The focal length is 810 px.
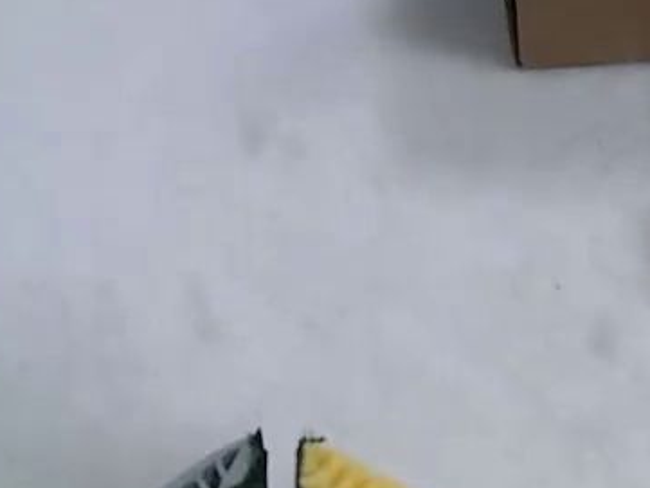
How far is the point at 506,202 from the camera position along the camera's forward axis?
202 mm

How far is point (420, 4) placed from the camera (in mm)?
240

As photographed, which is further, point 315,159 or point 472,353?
point 315,159

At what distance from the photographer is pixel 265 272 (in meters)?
0.207

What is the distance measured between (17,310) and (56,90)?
0.244 ft

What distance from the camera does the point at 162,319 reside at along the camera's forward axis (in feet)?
0.678

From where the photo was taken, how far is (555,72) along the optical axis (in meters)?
0.218

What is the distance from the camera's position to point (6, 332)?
21.5cm

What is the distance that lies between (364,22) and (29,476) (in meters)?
0.153

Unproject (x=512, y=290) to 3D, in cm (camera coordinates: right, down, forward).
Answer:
(4.4, 1.1, 19.0)

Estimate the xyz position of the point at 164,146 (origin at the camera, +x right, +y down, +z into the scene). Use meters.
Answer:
(-0.046, -0.028, 0.235)

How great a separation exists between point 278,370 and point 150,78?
0.347 feet

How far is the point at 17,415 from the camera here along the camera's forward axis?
0.201 metres

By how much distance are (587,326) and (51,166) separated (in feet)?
0.513

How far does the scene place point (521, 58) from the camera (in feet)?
0.713

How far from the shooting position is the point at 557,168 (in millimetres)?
204

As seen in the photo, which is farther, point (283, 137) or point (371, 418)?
point (283, 137)

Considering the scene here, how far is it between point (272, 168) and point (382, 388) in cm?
7.1

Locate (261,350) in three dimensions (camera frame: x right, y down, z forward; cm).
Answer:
(-1.5, 2.6, 19.6)

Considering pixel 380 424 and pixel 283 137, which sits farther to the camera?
pixel 283 137

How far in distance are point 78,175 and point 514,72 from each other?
125 mm
